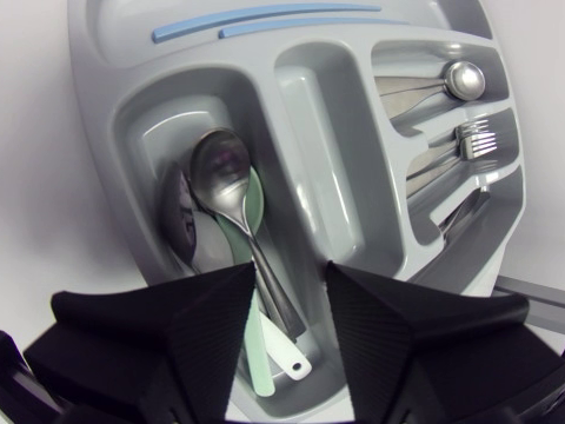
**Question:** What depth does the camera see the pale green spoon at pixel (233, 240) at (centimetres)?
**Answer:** 11.8 cm

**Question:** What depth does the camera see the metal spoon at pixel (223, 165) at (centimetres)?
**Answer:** 10.7 cm

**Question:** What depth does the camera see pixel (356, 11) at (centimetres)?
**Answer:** 15.5 cm

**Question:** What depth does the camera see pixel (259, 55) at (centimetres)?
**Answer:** 9.1 cm

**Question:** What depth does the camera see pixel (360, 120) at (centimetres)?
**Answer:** 12.1 cm

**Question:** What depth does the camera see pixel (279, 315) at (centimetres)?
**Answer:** 13.5 cm

